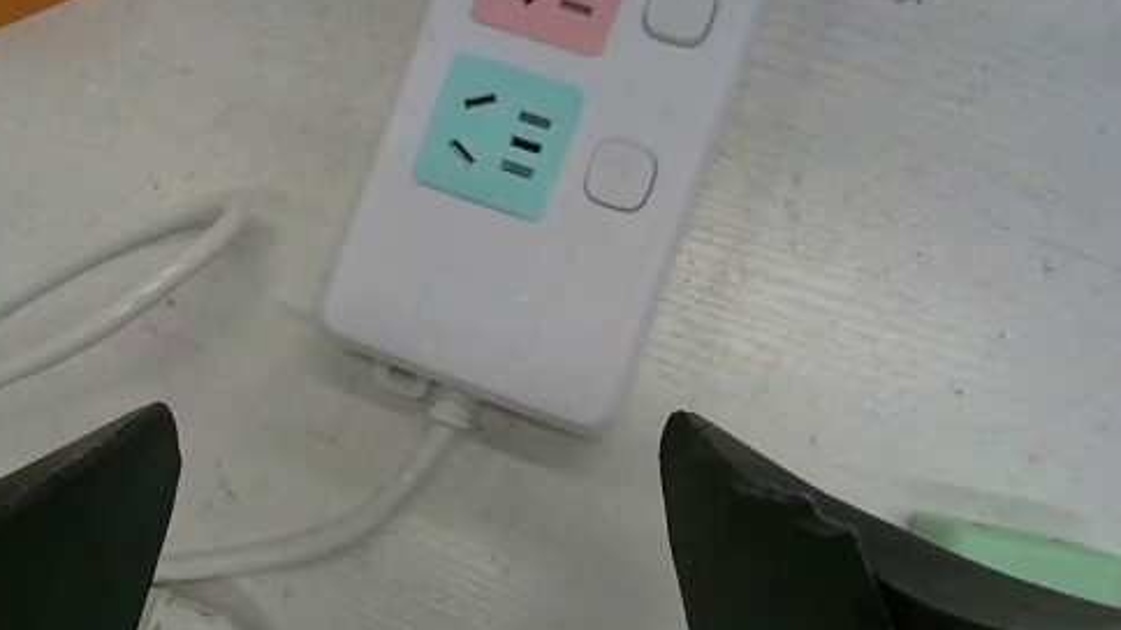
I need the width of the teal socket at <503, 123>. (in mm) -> 34
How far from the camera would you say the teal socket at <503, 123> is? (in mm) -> 220
